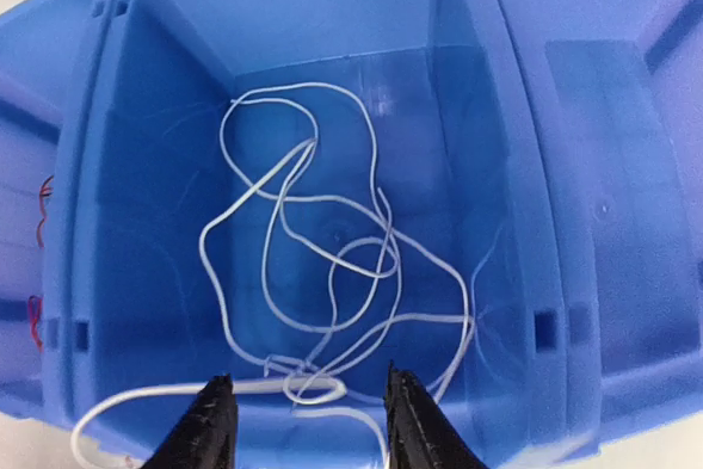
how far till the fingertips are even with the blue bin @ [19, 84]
Roughly 7.3 in.
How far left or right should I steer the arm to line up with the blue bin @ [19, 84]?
Roughly 8.1 in left.
